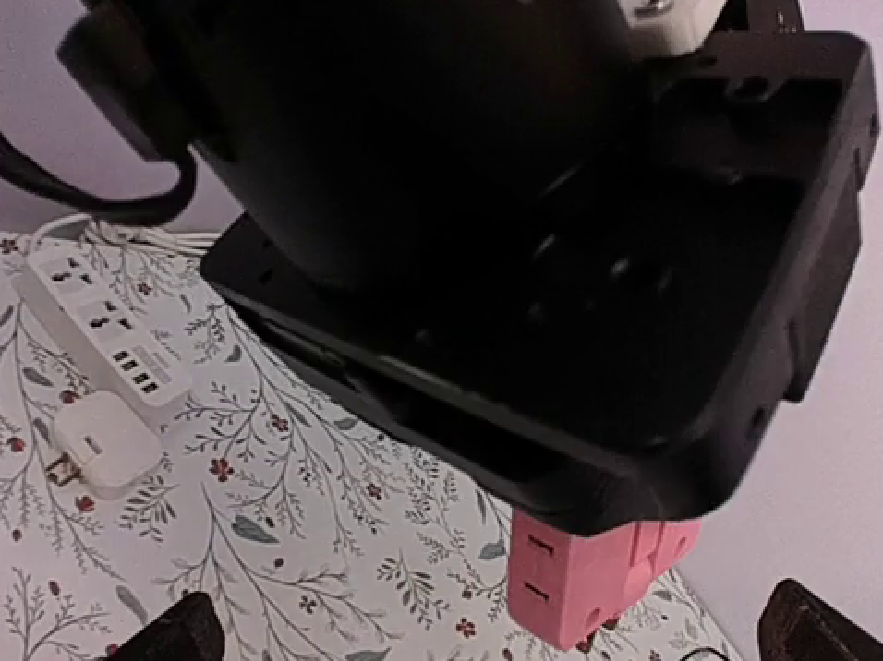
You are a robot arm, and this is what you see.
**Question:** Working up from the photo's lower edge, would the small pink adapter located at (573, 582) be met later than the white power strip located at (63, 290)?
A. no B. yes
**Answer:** A. no

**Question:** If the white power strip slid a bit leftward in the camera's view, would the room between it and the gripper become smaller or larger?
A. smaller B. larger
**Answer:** B. larger

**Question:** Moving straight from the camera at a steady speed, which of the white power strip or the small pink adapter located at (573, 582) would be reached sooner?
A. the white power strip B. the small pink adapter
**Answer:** B. the small pink adapter

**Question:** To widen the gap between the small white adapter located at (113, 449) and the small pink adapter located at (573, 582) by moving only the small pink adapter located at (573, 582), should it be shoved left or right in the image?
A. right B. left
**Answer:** A. right

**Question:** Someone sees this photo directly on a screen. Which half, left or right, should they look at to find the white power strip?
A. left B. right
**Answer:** A. left

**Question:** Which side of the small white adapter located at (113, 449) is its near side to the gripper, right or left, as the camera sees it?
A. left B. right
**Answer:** B. right

